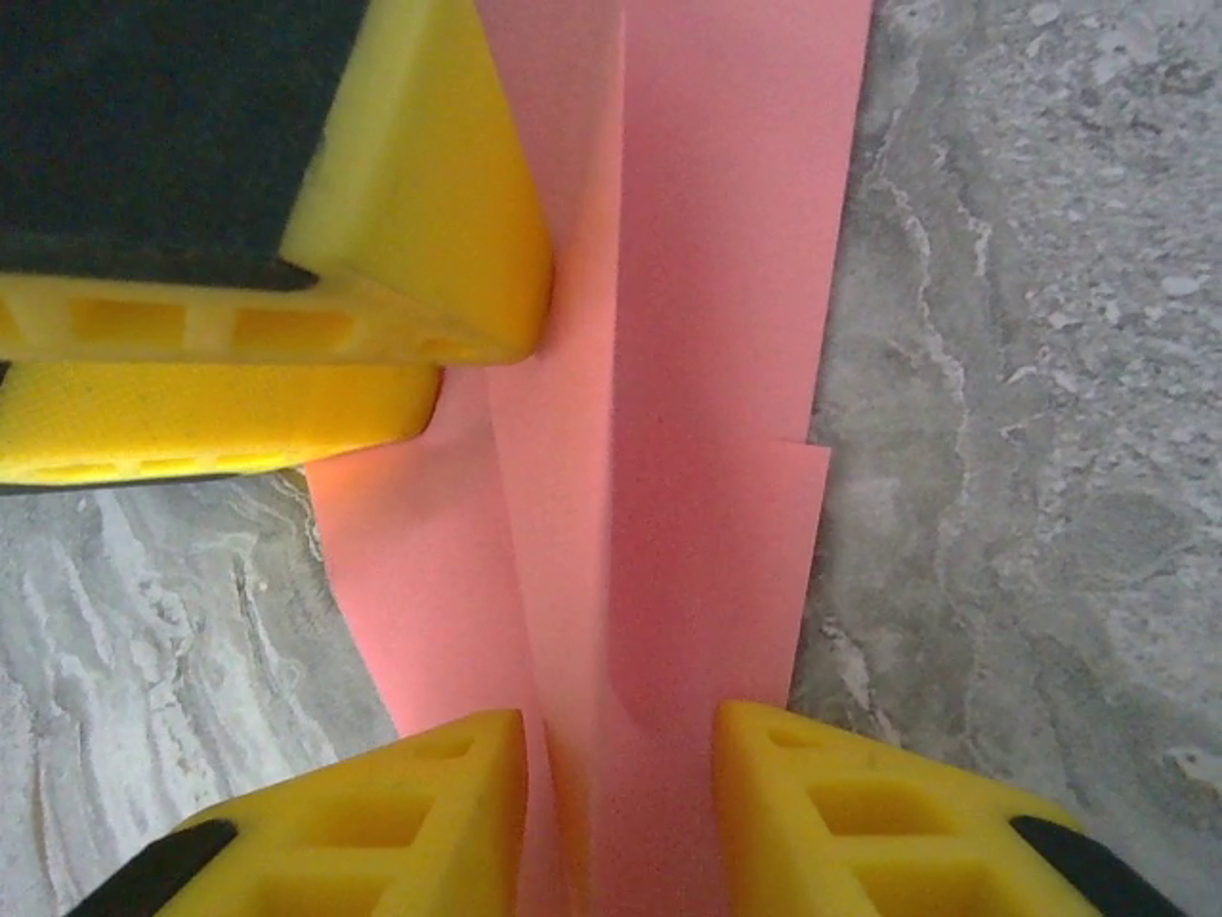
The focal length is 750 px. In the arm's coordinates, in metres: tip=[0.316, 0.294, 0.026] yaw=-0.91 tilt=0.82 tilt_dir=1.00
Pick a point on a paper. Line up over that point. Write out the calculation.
Paper: pixel (592, 543)
Going straight down, the gripper lands at: (627, 741)
Gap right in the picture ≈ -0.003 m
Gap up in the picture ≈ 0.025 m
Picture right, in the arm's axes = (cos(yaw), sin(yaw)) = (cos(-0.91), sin(-0.91)) = (0.614, -0.790)
Picture up, in the arm's axes = (-sin(yaw), cos(yaw)) = (0.790, 0.614)
Move = gap right × picture right + gap up × picture up = -0.003 × (0.614, -0.790) + 0.025 × (0.790, 0.614) = (0.018, 0.018) m
New position = tip + move = (0.316, 0.294) + (0.018, 0.018) = (0.334, 0.312) m
Length of the move = √(0.018² + 0.018²) = 0.025 m
Lined up before the move (within 0.02 m)? 0.025 ≥ 0.02, so no
